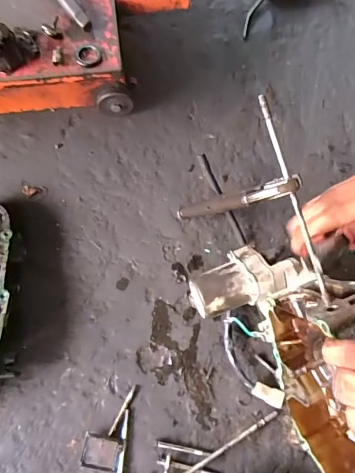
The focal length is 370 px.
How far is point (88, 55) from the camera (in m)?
0.377
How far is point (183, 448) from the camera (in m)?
0.421
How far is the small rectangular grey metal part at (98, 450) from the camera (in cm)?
42.1
